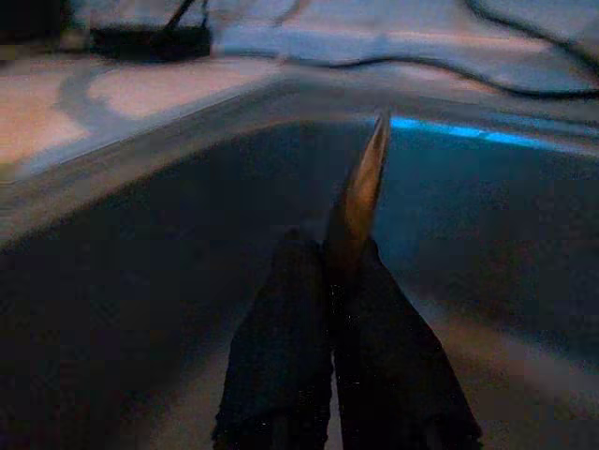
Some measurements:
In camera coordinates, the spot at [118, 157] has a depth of 200 millimeters.
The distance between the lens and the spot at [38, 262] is 162 millimeters.
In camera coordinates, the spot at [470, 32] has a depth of 285 millimeters.
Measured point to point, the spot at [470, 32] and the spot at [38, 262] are 318 millimeters apart.
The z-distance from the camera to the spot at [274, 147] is 257 millimeters.
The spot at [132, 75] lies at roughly 342 millimeters from the camera.
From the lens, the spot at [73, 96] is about 290 millimeters away.
